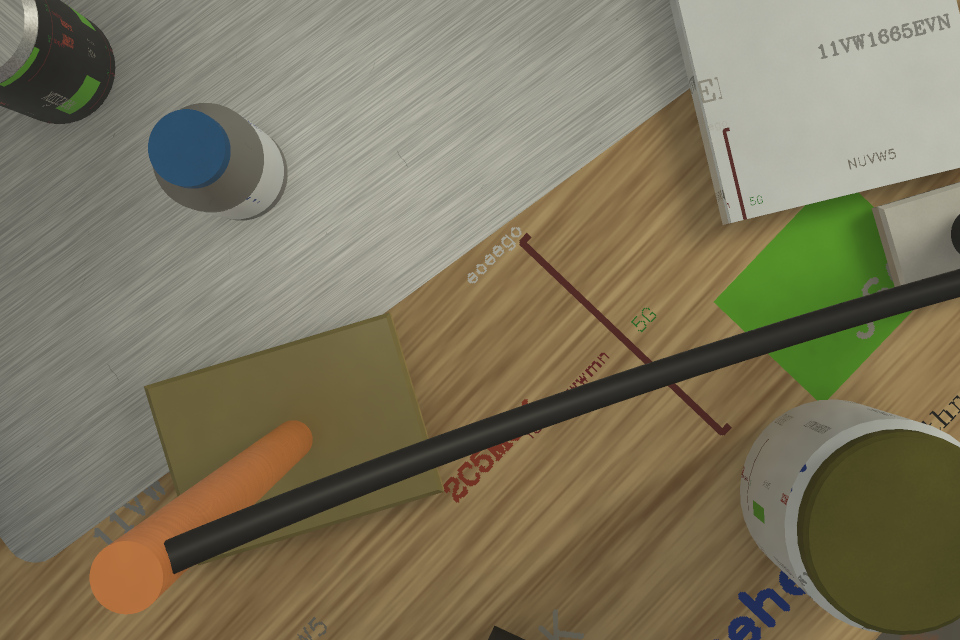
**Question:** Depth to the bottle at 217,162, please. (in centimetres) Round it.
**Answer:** 59 centimeters

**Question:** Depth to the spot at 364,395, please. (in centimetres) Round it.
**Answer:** 71 centimeters

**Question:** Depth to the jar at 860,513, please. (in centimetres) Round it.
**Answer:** 59 centimeters

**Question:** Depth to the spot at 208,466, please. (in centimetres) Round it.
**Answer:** 71 centimeters

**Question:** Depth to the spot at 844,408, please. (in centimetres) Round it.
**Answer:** 67 centimeters

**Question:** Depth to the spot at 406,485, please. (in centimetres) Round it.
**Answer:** 71 centimeters

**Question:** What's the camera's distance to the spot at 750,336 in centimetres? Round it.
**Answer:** 49 centimeters

